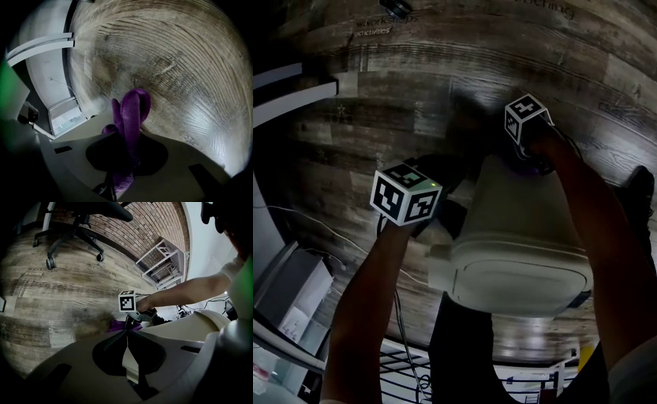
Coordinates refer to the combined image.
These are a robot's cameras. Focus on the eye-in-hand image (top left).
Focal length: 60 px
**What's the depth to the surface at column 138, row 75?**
9.5 centimeters

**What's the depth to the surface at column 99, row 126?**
12.4 centimeters

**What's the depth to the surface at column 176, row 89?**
6.7 centimeters

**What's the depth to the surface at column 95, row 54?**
14.3 centimeters

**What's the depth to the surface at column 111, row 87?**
15.1 centimeters

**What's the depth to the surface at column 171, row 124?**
8.9 centimeters

